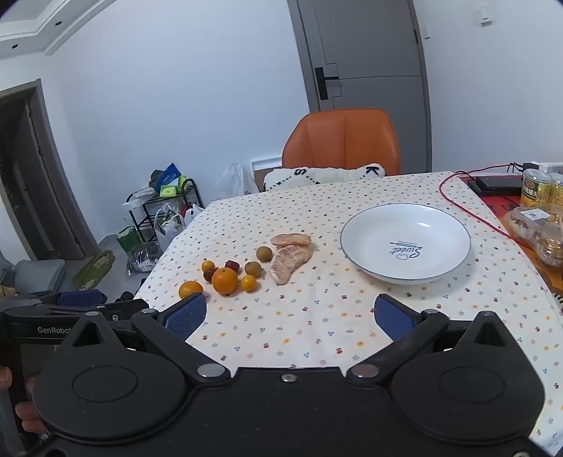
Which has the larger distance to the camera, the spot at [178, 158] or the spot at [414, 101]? the spot at [178, 158]
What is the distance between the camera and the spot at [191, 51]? roughly 4.9 feet
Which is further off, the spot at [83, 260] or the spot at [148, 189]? the spot at [83, 260]
